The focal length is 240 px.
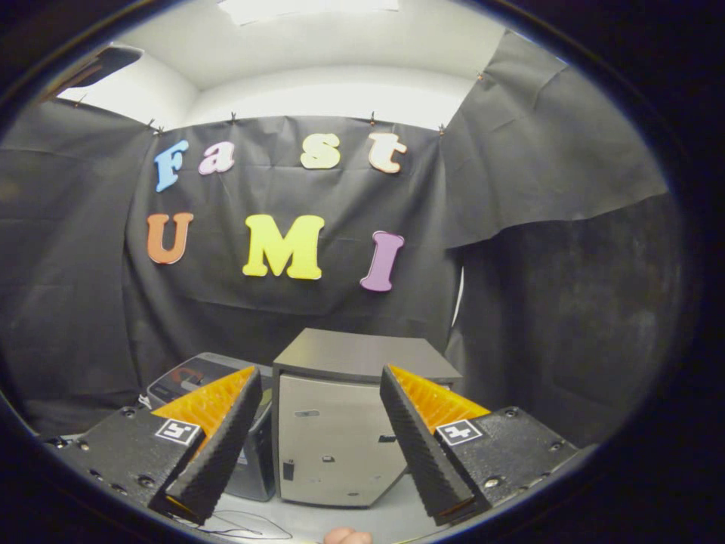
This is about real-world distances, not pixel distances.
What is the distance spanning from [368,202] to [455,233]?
0.42 metres

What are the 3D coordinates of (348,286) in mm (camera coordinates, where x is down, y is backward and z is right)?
(73, -1056, -60)

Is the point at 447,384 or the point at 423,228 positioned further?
the point at 423,228

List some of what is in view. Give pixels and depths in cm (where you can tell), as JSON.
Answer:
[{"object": "white tabletop", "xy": [386, 521]}, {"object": "black cloth wall", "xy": [77, 302]}, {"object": "grey boxy appliance", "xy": [330, 446], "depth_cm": 43.1}, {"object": "thin cable", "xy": [247, 527]}]

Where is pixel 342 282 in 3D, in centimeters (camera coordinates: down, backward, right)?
(5.0, -105.1, -8.6)

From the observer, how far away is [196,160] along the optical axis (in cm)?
104.0

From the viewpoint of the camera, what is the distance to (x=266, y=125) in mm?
1072

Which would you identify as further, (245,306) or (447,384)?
(245,306)

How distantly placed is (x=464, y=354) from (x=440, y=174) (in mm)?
974

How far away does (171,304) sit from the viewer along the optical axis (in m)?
0.99

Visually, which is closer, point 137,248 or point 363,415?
point 363,415

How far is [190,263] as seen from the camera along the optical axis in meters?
1.00

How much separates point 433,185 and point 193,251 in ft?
4.16

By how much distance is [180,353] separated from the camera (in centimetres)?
97.2

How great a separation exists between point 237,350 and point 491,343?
3.700ft

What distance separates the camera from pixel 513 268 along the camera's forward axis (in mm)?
687

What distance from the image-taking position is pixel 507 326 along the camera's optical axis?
0.68 metres

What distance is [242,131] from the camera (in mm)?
1070
